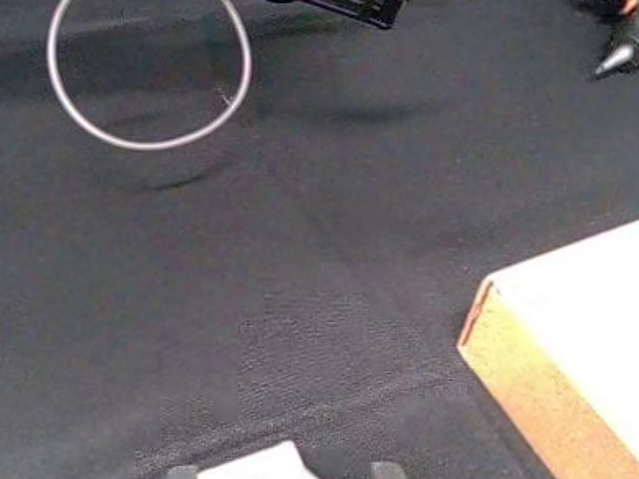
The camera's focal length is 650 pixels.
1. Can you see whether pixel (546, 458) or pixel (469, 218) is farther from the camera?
Pixel (469, 218)
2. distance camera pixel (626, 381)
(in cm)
24.0 cm
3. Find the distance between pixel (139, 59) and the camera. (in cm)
35.6 cm
